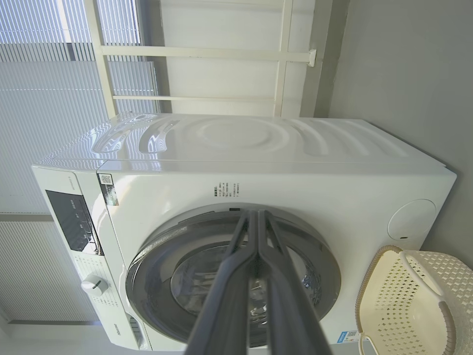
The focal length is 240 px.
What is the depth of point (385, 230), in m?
0.495
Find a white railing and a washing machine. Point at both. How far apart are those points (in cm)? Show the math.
White railing: at (280, 55), depth ≈ 106.0 cm
Washing machine: at (150, 186), depth ≈ 41.9 cm
Gap across the image ≈ 63.3 cm
Depth gap = 106.0 - 41.9 = 64.1 cm
Distance = √(gap across the image² + depth gap²) = √(63.3² + 64.1²) = 90.1 cm
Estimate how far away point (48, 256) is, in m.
1.742
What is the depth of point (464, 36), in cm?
44.4
